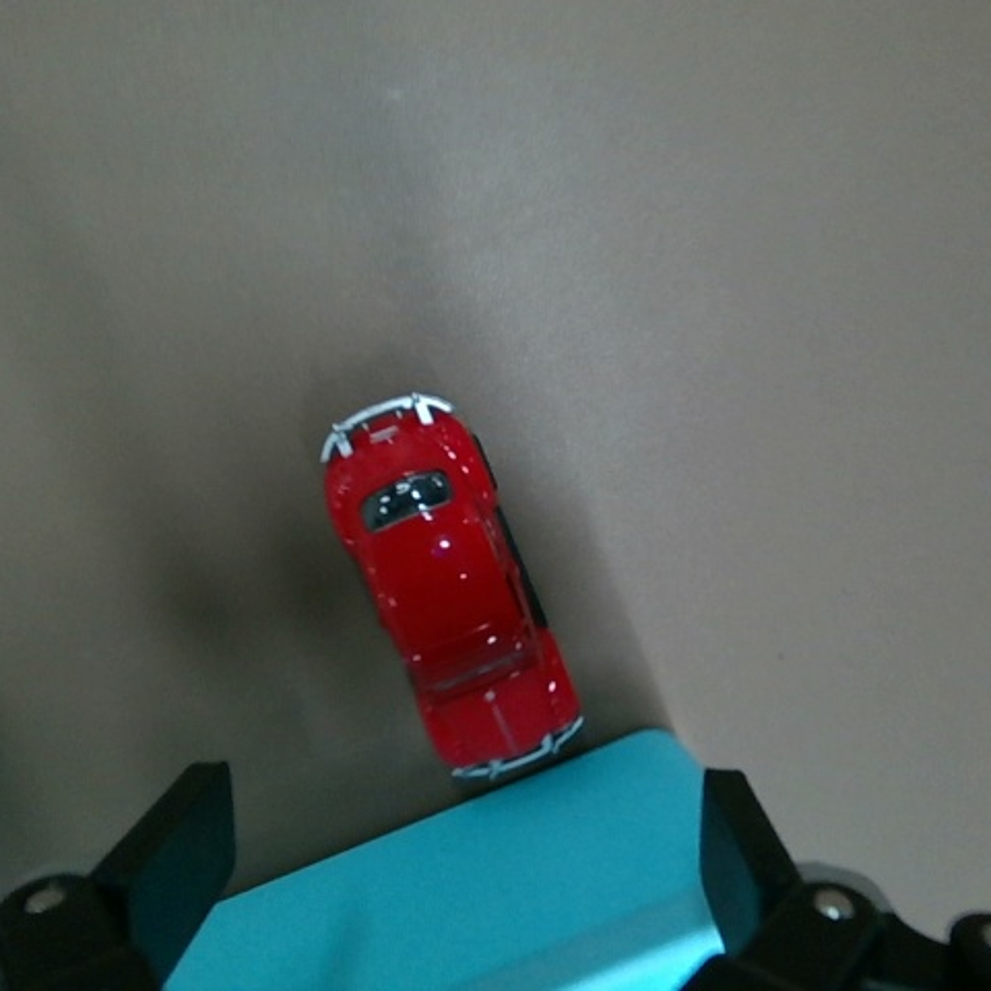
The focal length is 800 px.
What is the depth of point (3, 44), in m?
0.21
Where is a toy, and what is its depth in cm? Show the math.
Position in the image: (409, 480)
Edge pixels: (374, 405), (524, 765)
Apparent span = √((524 - 374)² + (765 - 405)²) = 390 px
True span ≈ 11.1 cm
Depth = focal length · true span / apparent span = 800 · 11.1 / 390 = 22.8 cm
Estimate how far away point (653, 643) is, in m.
0.26
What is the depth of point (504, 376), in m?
0.24
